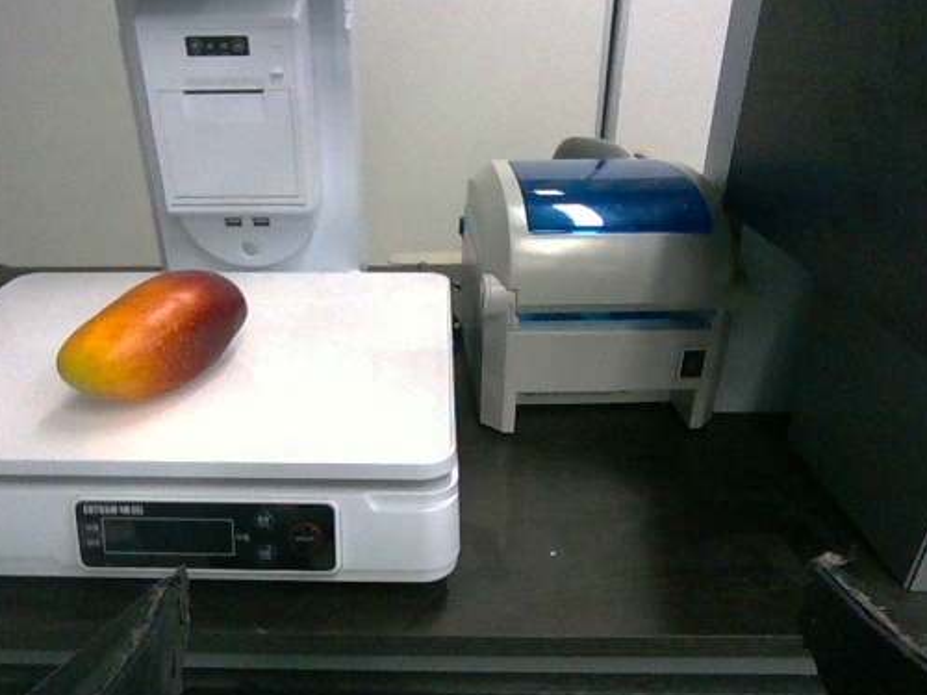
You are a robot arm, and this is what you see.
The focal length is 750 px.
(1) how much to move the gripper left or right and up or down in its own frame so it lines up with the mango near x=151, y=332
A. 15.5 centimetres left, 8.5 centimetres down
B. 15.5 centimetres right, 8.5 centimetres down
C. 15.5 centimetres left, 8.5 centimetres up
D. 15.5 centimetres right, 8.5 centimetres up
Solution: A. 15.5 centimetres left, 8.5 centimetres down
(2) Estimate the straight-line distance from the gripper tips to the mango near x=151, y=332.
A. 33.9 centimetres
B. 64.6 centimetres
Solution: A. 33.9 centimetres
